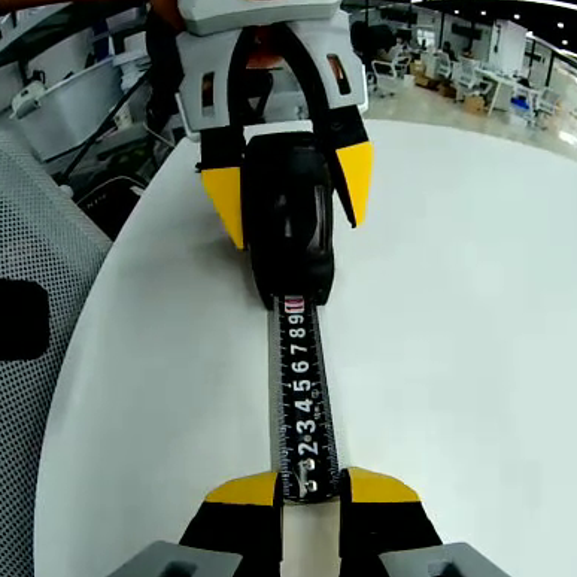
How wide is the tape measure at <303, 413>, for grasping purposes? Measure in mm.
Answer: 23 millimetres
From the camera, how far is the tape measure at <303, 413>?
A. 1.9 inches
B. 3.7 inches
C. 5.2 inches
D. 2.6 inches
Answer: C
